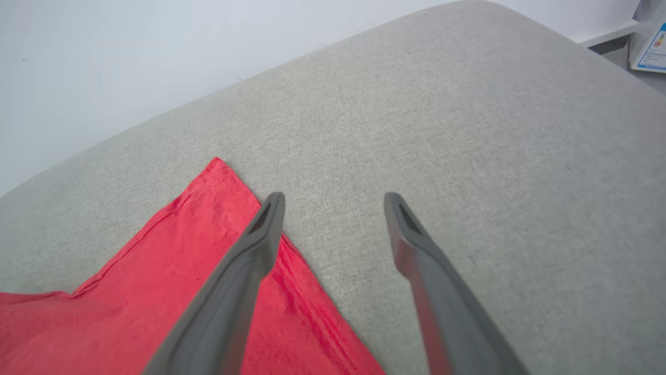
The distance from the camera to the point at (248,299) comes out to 6.9 cm.
Comparing the point at (369,321) with the point at (305,165), the object at greater depth is the point at (305,165).
Comparing the point at (55,246) and the point at (228,48), the more distant object is the point at (228,48).
Relative to the camera, the point at (281,112) sits at a depth of 30.3 cm.
The distance from the camera to the point at (102,199) comes out to 31.0 cm.
